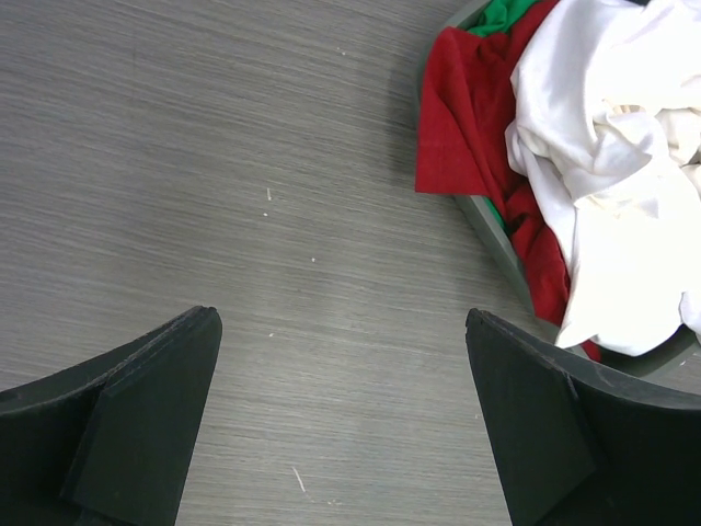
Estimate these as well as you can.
Right or left: which way would the grey bin located at column 673, row 353 need to move to be horizontally centred in the frame?

Left

Compared to the grey bin located at column 673, row 353, is the red garment located at column 468, row 103 down or up on screen?

Up

To reach the green garment located at column 500, row 15, does the grey bin located at column 673, row 353 need to go left or right, judging by the image?

Left

Would you say the red garment located at column 468, row 103 sits to the left of the claw?

No

In the image, is the grey bin located at column 673, row 353 down or up with respect to the green garment located at column 500, row 15?

Down

